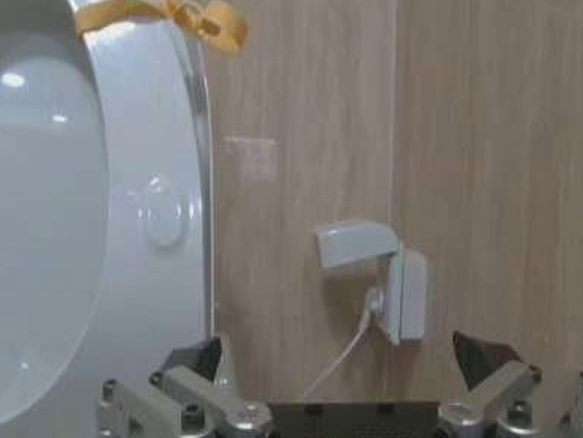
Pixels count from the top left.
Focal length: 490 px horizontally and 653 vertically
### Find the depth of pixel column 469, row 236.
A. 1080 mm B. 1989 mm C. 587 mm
C.

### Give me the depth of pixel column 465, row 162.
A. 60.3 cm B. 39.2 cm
A.

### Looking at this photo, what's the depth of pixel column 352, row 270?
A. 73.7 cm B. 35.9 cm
A.

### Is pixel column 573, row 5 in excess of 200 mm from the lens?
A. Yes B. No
A.

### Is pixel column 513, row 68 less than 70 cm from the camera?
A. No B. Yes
B.

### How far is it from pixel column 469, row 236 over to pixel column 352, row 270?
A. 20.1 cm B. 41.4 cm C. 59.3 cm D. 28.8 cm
A.

